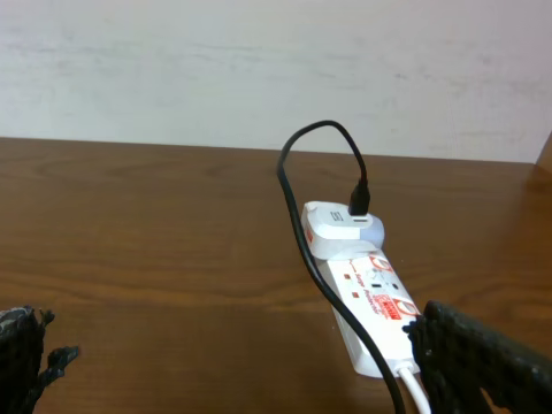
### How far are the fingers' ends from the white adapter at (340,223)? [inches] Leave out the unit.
10.4

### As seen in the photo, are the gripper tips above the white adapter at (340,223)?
no

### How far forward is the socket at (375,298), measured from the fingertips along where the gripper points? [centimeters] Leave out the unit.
17.2

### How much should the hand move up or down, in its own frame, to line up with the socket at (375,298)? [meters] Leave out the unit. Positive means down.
+0.122

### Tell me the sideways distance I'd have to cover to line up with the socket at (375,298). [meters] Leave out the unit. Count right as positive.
+0.123

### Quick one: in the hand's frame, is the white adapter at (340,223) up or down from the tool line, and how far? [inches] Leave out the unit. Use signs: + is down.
+3.3

